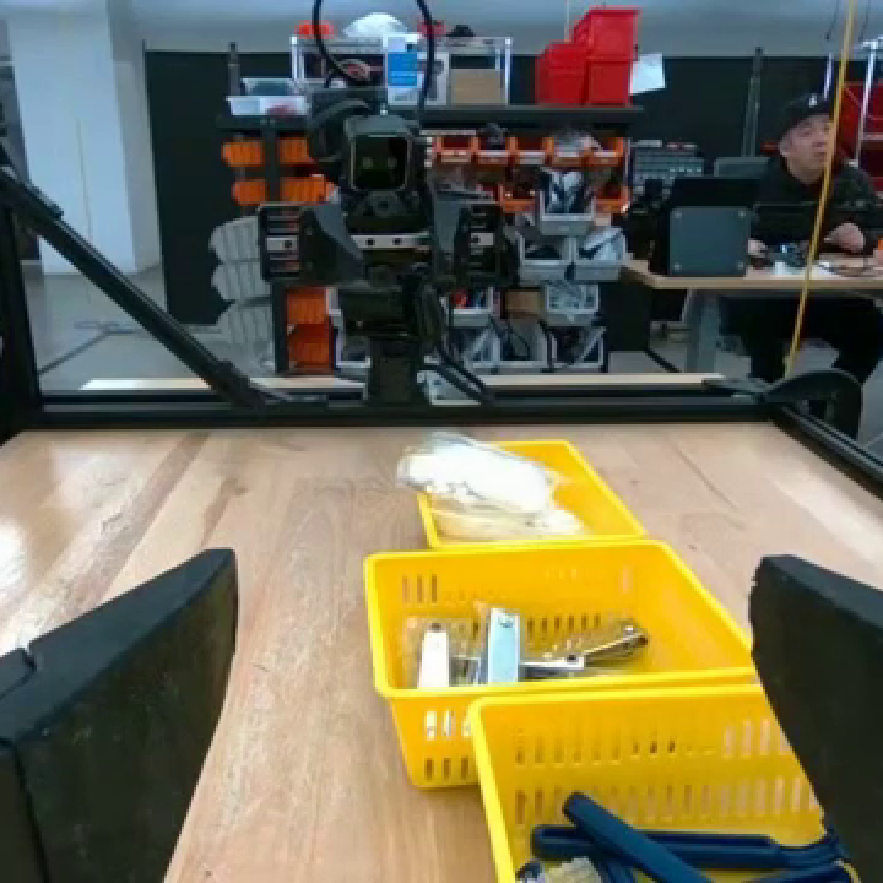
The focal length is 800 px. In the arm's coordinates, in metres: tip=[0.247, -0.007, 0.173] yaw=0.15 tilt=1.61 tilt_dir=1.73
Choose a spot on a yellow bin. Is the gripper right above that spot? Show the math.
Yellow bin: at (580, 584)
Going straight down, the gripper lands: below the picture
Offset right in the picture ≈ 0.072 m
Offset up in the picture ≈ 0.263 m
Picture right, in the arm's axes = (cos(yaw), sin(yaw)) = (cos(0.15), sin(0.15)) = (0.989, 0.149)
Picture up, in the arm's axes = (-sin(yaw), cos(yaw)) = (-0.149, 0.989)
Move = offset right × picture right + offset up × picture up = 0.072 × (0.989, 0.149) + 0.263 × (-0.149, 0.989) = (0.032, 0.271) m
Target = tip + move = (0.247, -0.007) + (0.032, 0.271) = (0.279, 0.264) m
Length of the move = √(0.032² + 0.271²) = 0.273 m
Lined up (within 0.02 m)? 0.273 ≥ 0.02, so no
